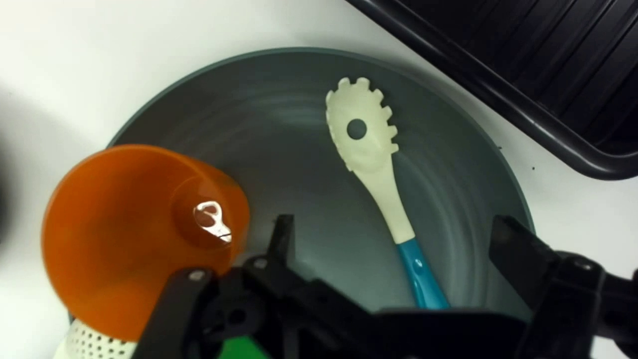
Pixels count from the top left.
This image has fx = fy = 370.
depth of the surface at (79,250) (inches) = 6.1
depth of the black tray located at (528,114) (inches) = 7.4
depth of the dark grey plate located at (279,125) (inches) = 8.4
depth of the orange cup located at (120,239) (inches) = 6.9
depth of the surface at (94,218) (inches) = 6.4
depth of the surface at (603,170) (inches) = 7.5
